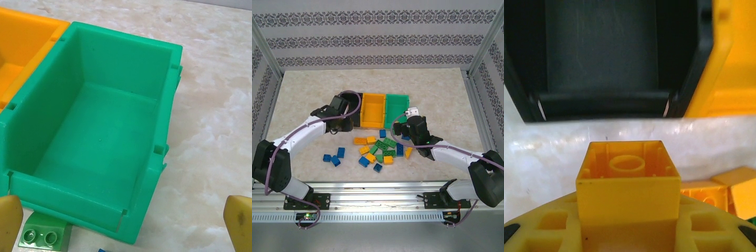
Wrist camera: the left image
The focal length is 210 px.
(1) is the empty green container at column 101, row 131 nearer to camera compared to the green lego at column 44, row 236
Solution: No.
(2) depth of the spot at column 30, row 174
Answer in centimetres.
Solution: 19.5 centimetres.
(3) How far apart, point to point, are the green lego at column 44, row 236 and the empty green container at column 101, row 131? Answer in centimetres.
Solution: 11.9 centimetres.
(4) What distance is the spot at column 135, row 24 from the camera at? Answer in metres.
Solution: 0.366 metres.
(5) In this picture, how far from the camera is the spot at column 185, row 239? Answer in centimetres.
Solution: 18.3 centimetres.
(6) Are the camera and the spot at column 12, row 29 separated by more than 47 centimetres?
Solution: No.
